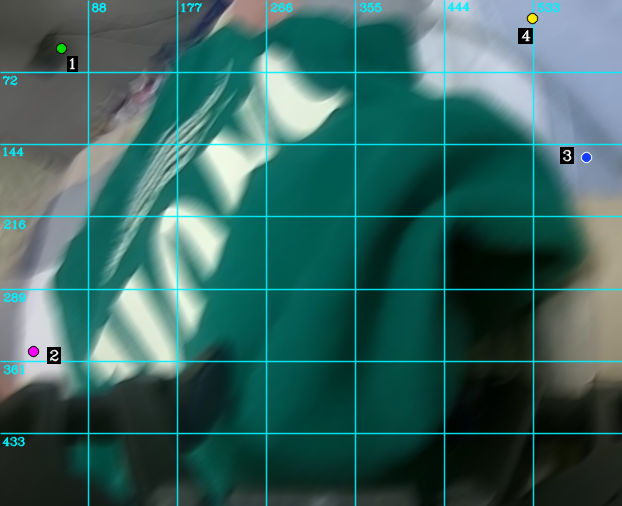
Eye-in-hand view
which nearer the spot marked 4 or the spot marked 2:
The spot marked 4
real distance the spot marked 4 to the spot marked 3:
83 mm
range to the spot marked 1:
1367 mm
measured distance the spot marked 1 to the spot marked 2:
1138 mm
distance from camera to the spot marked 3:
158 mm
